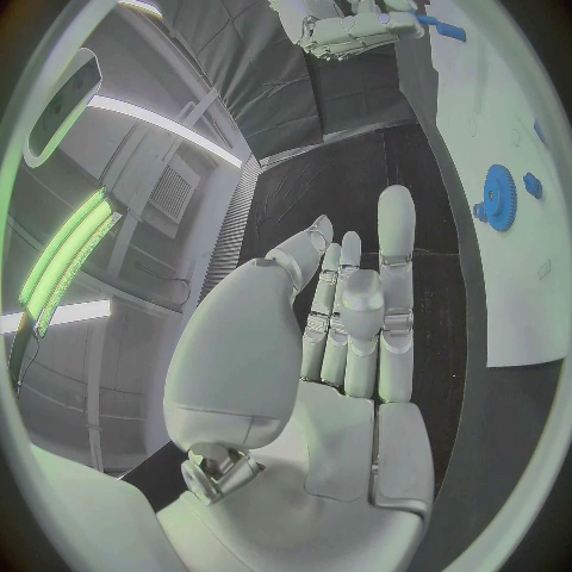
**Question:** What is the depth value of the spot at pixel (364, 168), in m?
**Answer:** About 0.81 meters.

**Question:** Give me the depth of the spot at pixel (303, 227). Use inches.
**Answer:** 36 inches.

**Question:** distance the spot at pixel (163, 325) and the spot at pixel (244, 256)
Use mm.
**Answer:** I get 1121 millimeters.

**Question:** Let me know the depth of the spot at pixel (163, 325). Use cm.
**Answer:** Around 136 centimeters.

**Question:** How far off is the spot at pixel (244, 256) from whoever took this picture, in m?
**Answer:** 1.13 meters or so.

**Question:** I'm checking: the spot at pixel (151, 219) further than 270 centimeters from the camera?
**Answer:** No

